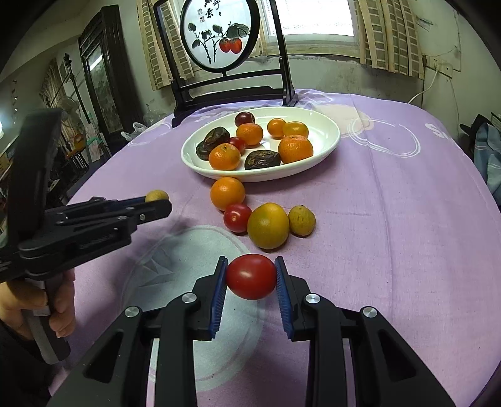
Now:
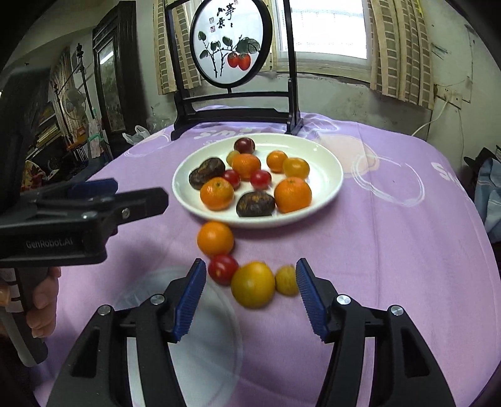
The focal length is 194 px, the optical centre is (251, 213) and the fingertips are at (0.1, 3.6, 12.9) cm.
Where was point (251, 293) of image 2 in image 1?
[267, 231]
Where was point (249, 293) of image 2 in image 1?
[264, 232]
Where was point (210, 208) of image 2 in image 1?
[219, 169]
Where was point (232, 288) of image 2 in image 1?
[248, 231]
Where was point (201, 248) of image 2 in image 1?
[214, 203]
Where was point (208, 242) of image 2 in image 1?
[220, 194]
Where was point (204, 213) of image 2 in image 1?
[214, 172]
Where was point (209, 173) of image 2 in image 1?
[215, 140]
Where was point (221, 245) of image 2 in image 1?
[234, 195]
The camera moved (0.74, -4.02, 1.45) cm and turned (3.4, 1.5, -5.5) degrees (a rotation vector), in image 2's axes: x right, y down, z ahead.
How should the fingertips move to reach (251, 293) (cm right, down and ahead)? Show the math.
Same point in image 1: (267, 231)
Lens distortion: too large to triangulate
Depth ≈ 14.2 cm
Right of the camera ≈ 0.0 cm
Down from the camera ≈ 6.2 cm
Offset = (right, down, depth) − fingertips = (0.0, 6.2, 14.2) − (0.1, 3.6, 12.9) = (-0.1, 2.6, 1.3) cm
Between the fingers? no
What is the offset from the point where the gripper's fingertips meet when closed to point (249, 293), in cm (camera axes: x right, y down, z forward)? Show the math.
Same point in image 1: (264, 232)
Lens distortion: too large to triangulate
Depth ≈ 14.3 cm
Right of the camera ≈ -0.2 cm
Down from the camera ≈ 6.3 cm
Offset = (right, down, depth) − fingertips = (-0.2, 6.3, 14.3) − (0.1, 3.6, 12.9) = (-0.3, 2.7, 1.4) cm
Between the fingers? no
